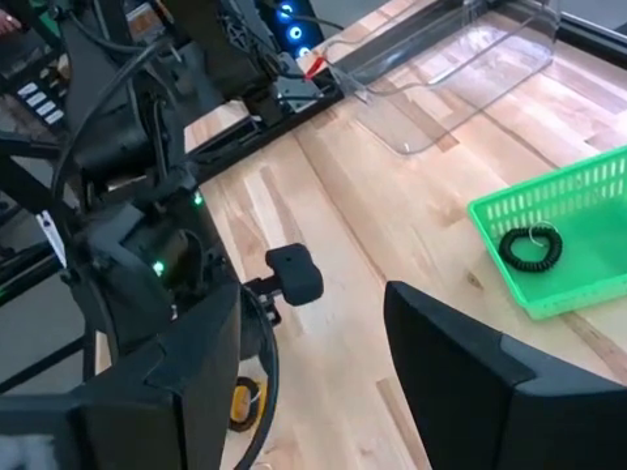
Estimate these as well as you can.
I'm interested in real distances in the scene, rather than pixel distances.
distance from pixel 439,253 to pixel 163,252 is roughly 0.288 m
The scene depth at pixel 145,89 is 0.291 m.
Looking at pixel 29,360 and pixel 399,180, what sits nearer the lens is pixel 399,180.
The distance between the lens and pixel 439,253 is 0.448 m.
